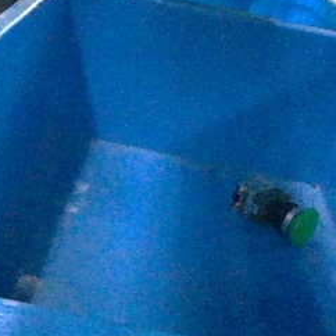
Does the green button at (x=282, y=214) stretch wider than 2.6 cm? yes
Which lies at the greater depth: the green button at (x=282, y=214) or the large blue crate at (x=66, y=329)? the green button
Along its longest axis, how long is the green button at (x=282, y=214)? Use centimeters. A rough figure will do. 8 cm
